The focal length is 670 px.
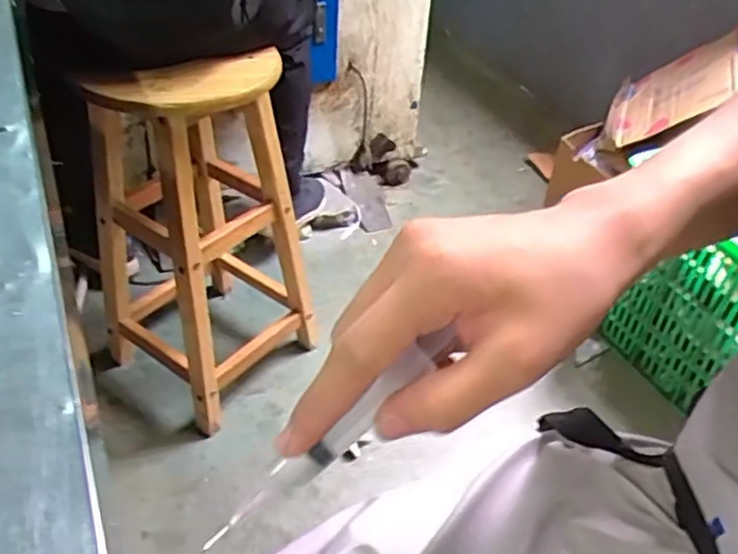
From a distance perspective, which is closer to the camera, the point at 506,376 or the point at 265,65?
the point at 506,376

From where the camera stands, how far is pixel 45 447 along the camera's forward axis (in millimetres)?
277

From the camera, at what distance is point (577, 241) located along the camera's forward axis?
0.281 metres

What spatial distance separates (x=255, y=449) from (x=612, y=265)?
99.5 centimetres

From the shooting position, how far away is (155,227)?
3.330 feet

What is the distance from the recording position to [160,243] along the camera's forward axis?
3.304 ft

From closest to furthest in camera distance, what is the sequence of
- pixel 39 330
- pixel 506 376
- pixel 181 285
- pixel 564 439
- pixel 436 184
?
pixel 506 376 < pixel 39 330 < pixel 564 439 < pixel 181 285 < pixel 436 184

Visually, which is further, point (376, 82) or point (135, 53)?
point (376, 82)

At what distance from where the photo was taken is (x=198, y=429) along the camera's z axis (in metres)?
1.188

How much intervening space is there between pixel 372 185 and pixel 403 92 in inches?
9.94

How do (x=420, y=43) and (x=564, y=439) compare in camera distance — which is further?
(x=420, y=43)

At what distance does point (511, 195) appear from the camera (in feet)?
5.911

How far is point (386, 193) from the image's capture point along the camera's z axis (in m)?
1.812

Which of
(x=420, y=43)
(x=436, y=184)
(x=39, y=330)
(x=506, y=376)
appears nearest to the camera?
(x=506, y=376)

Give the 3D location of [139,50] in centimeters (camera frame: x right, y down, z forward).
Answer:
(-29.8, -29.4, 87.1)

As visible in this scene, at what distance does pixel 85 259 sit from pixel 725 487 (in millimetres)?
1414

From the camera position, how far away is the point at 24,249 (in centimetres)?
36.6

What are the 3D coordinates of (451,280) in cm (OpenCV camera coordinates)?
(3.0, 0.1, 24.9)

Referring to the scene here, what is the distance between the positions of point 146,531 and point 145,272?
68.0 cm

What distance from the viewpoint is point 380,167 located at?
182.7 centimetres

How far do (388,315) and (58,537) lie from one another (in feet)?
0.484

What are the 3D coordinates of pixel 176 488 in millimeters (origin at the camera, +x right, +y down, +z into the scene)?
(-318, 350, 1110)

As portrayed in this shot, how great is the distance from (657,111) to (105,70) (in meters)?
1.141
